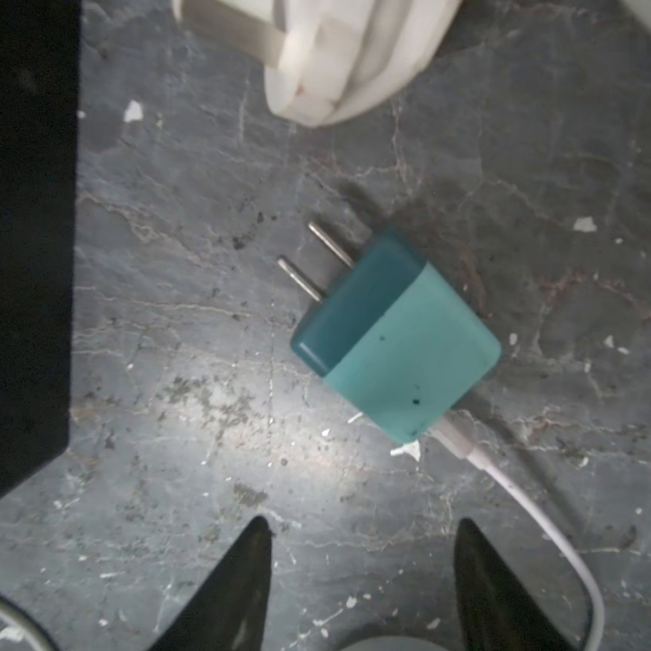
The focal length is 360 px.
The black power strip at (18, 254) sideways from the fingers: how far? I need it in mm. left: 97
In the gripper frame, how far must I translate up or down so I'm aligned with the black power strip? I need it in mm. up: 60
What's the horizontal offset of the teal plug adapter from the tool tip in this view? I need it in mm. right: 9
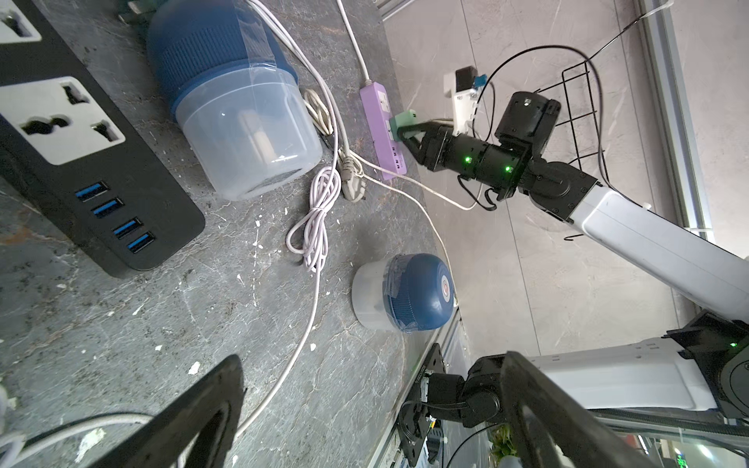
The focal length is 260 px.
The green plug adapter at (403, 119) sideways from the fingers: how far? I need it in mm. right: 53
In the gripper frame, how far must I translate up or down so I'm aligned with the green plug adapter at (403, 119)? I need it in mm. up: 34
